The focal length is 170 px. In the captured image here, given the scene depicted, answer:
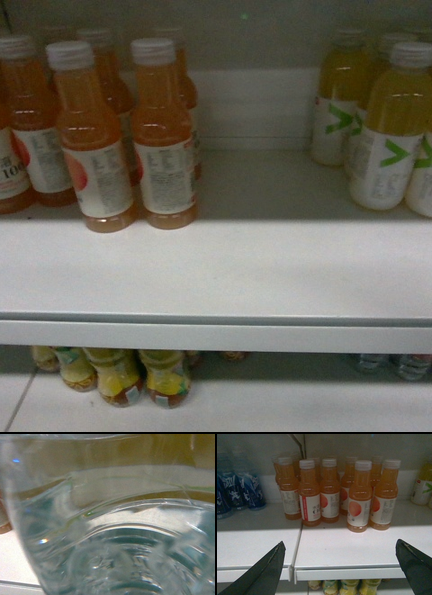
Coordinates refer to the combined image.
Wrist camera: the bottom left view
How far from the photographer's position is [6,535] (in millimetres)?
440

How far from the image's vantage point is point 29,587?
1.064 ft

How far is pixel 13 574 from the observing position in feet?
1.140

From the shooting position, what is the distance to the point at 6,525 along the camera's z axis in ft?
1.454
